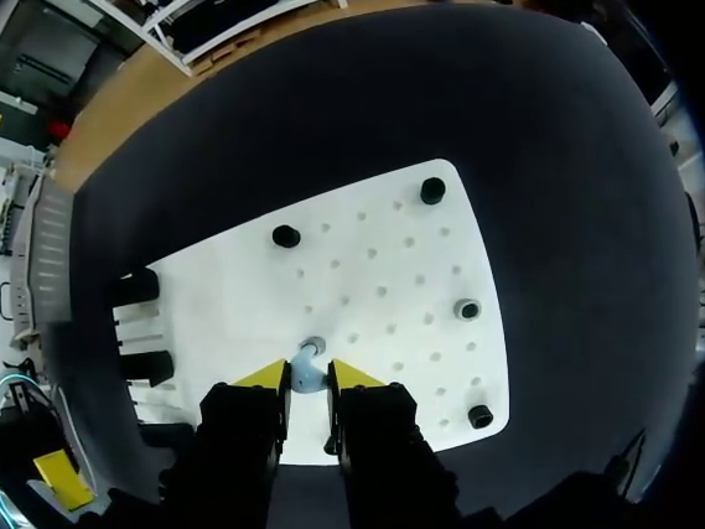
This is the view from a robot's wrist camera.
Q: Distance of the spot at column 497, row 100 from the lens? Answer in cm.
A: 13.6 centimetres
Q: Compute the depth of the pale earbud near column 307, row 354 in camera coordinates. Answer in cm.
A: 10.9 centimetres
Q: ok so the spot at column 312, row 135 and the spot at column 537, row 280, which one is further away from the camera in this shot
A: The spot at column 312, row 135
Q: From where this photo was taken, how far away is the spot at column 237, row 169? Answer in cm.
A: 16.3 centimetres
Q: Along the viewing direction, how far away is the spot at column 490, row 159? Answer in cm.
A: 13.4 centimetres
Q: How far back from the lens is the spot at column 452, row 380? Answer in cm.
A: 12.3 centimetres
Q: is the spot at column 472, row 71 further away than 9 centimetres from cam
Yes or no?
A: Yes
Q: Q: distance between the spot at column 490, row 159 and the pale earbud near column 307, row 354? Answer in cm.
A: 14.8 centimetres
